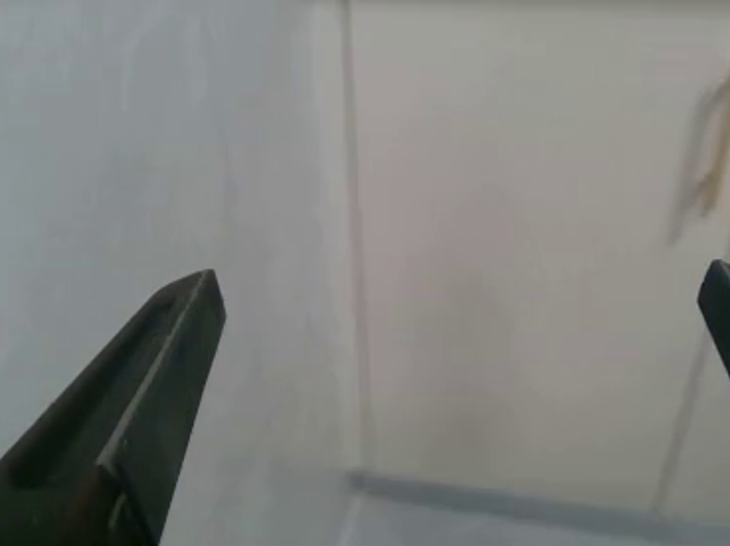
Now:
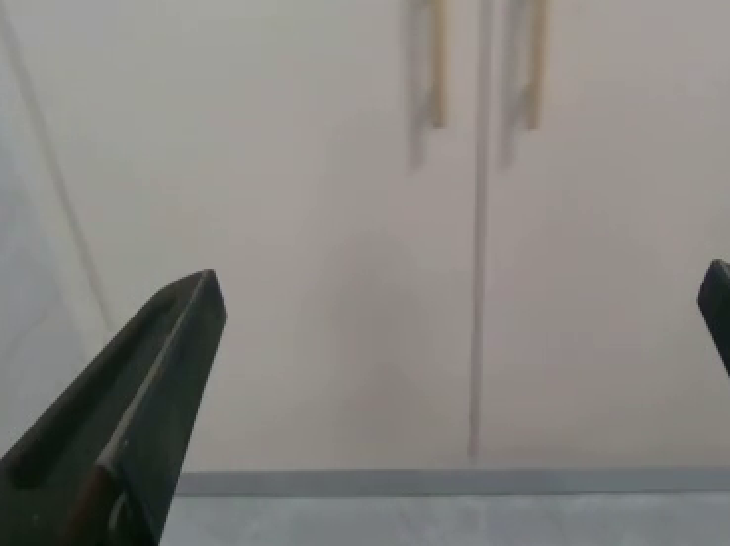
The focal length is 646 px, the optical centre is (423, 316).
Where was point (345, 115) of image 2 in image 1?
[620, 192]
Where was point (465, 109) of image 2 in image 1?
out of view
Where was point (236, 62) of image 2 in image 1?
[536, 140]
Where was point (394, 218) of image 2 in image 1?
[642, 282]
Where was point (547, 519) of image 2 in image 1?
out of view
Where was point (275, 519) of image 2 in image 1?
[463, 530]
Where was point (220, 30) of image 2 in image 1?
[529, 113]
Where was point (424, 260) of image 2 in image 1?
[660, 320]
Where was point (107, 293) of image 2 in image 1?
[369, 317]
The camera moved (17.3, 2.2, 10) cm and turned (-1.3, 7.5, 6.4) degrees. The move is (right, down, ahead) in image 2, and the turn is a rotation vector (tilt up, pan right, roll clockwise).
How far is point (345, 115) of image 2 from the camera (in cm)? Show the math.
Match in image 1: (620, 192)
Lens distortion: small
Without the rotation = (620, 192) rotated by (1.3, -7.5, -6.4) degrees = (516, 165)
Disparity in x = 516 − 345 = 171 px
Pixels from centre = 516 − 423 = 93 px
Depth = (focal length × move right − pixels from centre × move ahead) / disparity = (646 × 17.3 − 93 × 10) / 171 = (11175.8 − 930) / 171 = 10245.8 / 171 = 59.9 cm
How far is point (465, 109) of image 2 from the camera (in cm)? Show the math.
Match in image 1: out of view, so can't triangulate
Depth ≈ 59.2 cm
